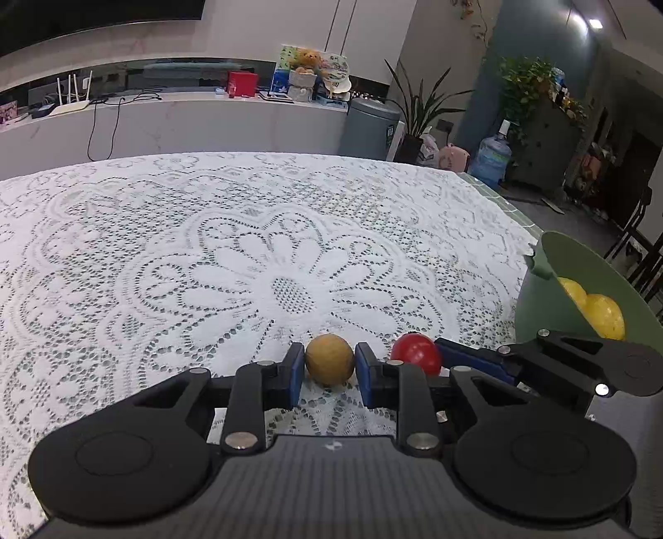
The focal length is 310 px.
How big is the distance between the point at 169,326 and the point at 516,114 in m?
2.83

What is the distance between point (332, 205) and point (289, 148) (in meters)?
1.27

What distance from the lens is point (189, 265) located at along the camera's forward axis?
0.21 metres

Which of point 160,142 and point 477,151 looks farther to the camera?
point 477,151

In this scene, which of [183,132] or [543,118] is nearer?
[183,132]

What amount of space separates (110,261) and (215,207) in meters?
0.12

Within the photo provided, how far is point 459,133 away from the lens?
84.24 inches

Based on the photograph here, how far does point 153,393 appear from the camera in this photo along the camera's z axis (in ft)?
0.24

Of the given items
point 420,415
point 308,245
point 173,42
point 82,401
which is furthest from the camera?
point 173,42

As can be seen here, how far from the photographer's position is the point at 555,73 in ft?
6.05

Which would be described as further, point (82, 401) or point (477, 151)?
point (477, 151)

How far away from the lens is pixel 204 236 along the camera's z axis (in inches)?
9.47

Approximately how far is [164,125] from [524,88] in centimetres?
260.4

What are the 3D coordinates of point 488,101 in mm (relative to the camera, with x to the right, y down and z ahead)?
(1284, -1440, 2006)

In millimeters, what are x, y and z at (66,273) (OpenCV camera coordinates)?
(-199, -2, 168)

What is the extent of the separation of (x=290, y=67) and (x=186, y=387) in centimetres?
171.8

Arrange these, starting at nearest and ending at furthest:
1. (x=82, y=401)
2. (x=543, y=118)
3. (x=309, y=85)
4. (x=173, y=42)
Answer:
(x=82, y=401) → (x=173, y=42) → (x=309, y=85) → (x=543, y=118)

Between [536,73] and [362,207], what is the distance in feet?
8.90

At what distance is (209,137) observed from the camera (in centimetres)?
124.0

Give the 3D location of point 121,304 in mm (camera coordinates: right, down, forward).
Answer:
(-138, 18, 167)

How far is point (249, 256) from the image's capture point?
234mm

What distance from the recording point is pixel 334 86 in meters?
1.47

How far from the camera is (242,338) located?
17.6 centimetres
